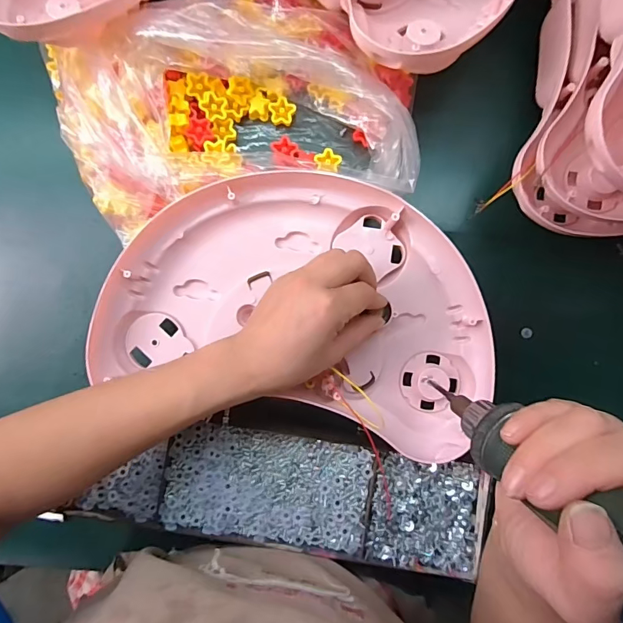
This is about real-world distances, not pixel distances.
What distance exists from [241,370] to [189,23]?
0.301m

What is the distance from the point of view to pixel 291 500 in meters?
0.384

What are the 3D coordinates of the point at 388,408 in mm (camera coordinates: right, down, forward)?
(68, 86, 376)

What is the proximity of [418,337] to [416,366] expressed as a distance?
0.027m

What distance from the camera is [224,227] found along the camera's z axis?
15.22 inches

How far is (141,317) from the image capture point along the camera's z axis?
38.7 centimetres

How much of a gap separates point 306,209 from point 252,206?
0.161 feet

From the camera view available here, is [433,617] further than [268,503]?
Yes

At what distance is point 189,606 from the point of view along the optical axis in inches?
9.22

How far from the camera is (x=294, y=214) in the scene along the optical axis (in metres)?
0.387

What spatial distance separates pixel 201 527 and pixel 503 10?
1.652ft

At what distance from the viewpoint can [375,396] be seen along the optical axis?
37.9 cm

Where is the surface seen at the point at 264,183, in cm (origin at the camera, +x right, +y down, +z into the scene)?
(-4.2, -11.3, 37.4)

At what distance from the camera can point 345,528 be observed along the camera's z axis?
1.240 feet

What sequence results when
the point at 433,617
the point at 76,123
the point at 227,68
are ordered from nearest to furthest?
the point at 76,123
the point at 227,68
the point at 433,617

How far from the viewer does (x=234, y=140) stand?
424 mm

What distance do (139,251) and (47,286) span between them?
13.8cm

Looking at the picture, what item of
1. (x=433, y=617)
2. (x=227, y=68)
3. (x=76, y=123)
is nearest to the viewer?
(x=76, y=123)

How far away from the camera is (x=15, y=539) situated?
39.9 cm

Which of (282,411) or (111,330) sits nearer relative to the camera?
(111,330)

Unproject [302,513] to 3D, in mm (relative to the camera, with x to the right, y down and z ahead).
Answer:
(-8, 182, 382)

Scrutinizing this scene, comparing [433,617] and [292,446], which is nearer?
[292,446]

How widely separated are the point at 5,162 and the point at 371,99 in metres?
0.368
